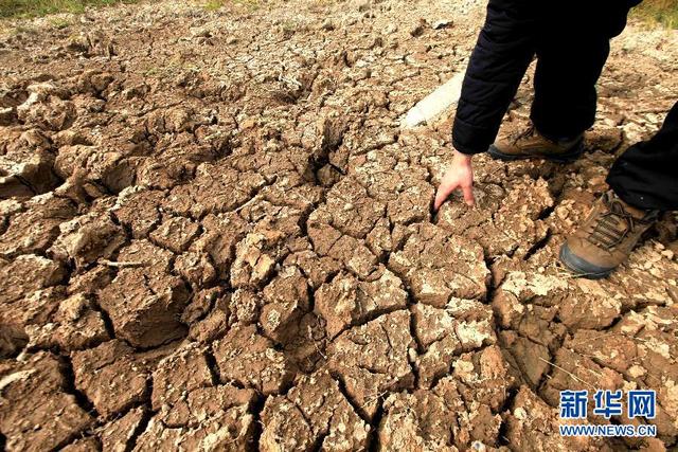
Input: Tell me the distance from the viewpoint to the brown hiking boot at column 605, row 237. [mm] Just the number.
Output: 1162
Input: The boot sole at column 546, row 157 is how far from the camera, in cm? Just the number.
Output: 144.6
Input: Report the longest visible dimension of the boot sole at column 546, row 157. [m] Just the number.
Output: 0.284
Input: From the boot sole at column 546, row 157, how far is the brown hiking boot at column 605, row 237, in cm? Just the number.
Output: 37.4
